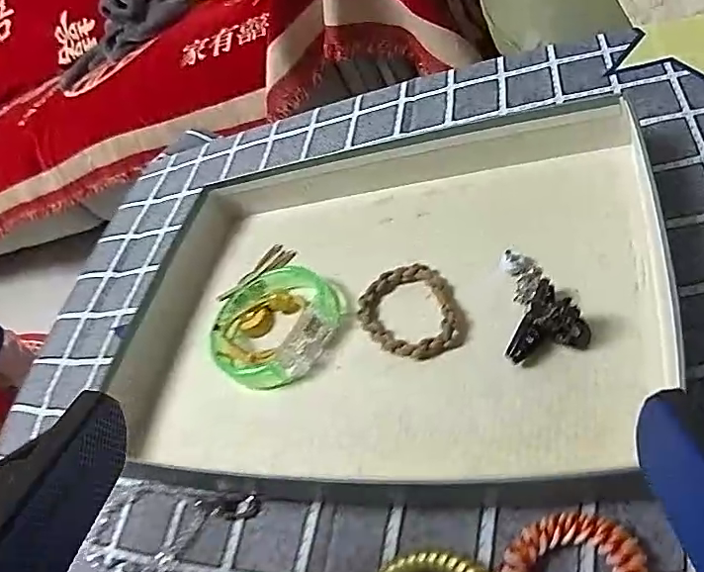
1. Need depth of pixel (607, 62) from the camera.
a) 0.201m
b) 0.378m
b)
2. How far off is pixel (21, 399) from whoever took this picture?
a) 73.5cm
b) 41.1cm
b)
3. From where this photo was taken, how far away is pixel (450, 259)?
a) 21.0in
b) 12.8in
b)
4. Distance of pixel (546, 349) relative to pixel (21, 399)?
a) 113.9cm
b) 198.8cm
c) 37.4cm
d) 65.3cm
c)
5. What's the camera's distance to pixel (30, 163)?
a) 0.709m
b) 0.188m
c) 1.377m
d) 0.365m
c)
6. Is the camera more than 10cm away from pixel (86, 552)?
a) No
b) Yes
b)
